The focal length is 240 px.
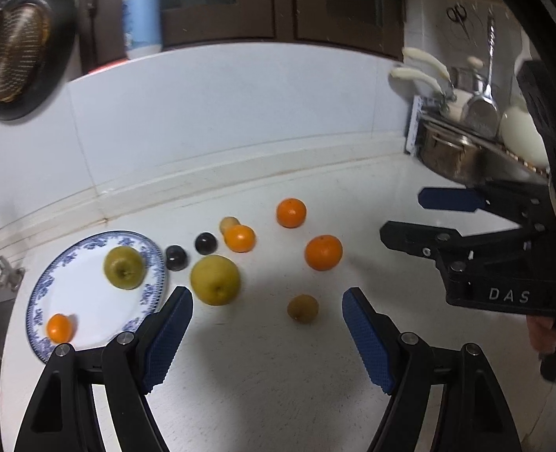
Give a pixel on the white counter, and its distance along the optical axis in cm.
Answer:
(270, 392), 15.9 cm

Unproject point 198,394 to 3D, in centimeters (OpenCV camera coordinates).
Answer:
(-6.3, 13.7, 15.4)

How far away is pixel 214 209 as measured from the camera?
0.365 metres

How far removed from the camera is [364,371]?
17.0cm

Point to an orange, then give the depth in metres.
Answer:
(240,238), 0.277 metres

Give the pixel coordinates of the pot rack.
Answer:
(478, 133)

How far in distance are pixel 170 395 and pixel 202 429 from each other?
4.0 centimetres

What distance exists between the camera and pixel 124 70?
24.3cm

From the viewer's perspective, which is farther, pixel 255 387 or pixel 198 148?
pixel 198 148

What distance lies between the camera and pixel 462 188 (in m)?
0.141

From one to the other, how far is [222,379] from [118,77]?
1.315 ft

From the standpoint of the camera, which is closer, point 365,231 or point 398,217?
point 365,231

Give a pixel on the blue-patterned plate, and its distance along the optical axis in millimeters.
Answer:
[86,314], 196 millimeters

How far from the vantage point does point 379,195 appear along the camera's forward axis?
398 mm

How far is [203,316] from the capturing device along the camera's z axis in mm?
217

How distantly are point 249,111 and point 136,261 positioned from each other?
0.974 ft

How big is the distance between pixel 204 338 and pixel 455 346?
9.85 inches

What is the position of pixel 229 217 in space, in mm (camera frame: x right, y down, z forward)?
(-62, -10, 307)

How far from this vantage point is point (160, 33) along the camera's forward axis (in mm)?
252

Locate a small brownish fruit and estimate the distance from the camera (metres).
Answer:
(302, 308), 0.204 metres

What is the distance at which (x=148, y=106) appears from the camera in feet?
0.972

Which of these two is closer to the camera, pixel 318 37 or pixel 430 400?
pixel 430 400
